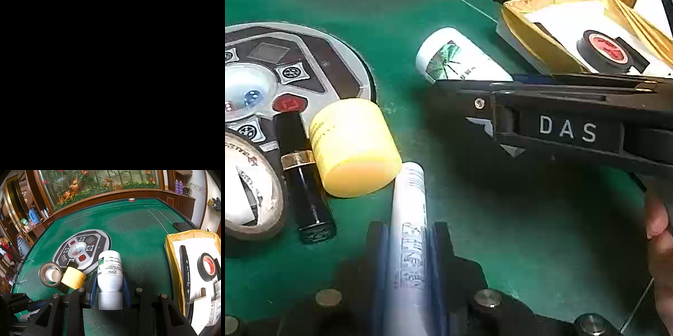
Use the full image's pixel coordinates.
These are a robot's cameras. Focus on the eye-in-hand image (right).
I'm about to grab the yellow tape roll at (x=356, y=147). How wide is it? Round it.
Approximately 4 centimeters.
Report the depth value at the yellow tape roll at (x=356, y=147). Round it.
I'd say 15 centimeters.
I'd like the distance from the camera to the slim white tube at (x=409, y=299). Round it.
Close to 9 centimeters.
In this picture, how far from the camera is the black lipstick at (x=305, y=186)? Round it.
15 centimeters.
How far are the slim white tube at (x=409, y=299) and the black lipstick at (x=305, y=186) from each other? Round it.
Roughly 8 centimeters.
